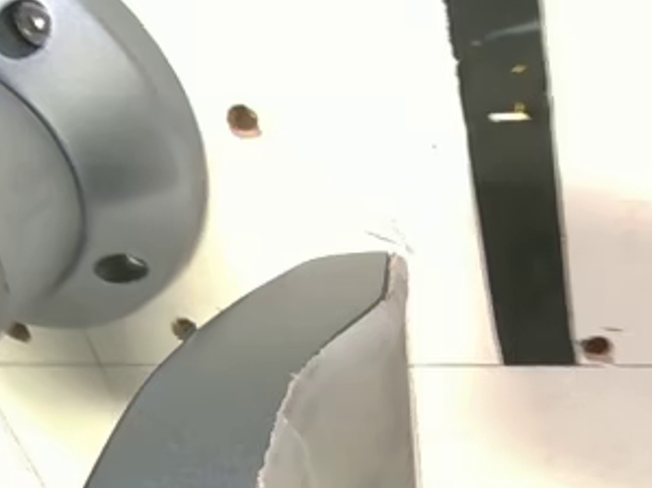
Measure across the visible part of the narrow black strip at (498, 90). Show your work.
Real size ≈ 1.9 cm
Edges: (461, 94), (548, 85)
Size in pixels = √((548 - 461)² + (94 - 85)²) = 87 px
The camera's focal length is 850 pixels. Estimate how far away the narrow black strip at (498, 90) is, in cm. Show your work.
Distance from the camera = focal length · real size / size in pixels = 850 · 1.9 / 87 = 18.6 cm
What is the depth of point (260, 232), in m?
0.219
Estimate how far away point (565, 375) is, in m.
0.224
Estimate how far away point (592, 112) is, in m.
0.182
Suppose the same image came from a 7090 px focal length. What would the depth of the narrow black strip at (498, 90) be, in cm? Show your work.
Distance from the camera = focal length · real size / size in pixels = 7090 · 1.9 / 87 = 154.8 cm
